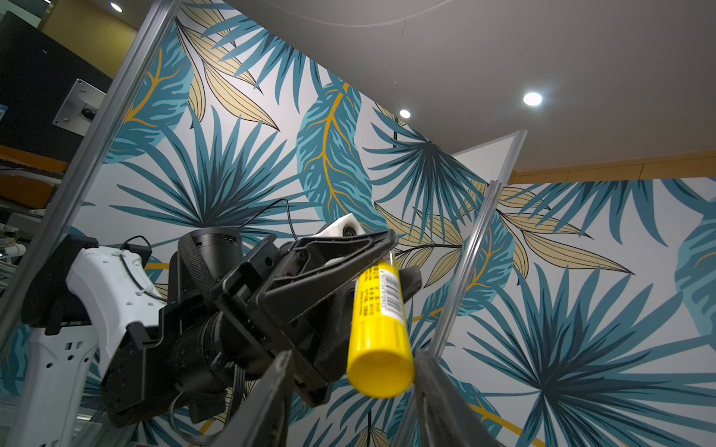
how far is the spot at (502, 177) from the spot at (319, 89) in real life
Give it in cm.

76 centimeters

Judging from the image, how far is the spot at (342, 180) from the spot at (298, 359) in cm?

58 centimeters

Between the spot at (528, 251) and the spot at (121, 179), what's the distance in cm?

102 centimeters

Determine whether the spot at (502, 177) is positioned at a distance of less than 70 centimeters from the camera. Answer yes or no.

No

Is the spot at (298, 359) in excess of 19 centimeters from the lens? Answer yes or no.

No

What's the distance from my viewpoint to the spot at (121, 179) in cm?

56 centimeters

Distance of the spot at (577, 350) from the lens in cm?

53 centimeters

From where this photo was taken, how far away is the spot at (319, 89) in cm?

66 centimeters

